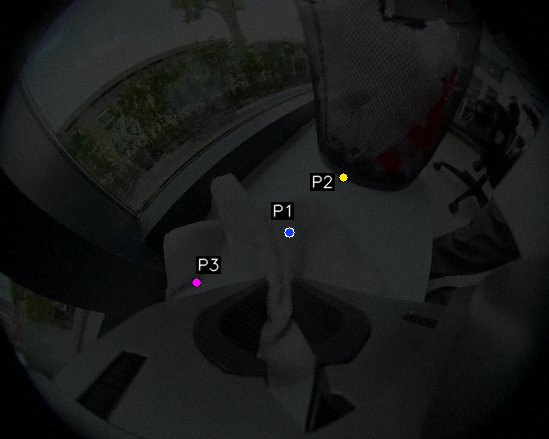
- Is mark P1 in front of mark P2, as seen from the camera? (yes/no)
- yes
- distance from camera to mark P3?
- 11.8cm
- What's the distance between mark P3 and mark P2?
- 21.3cm
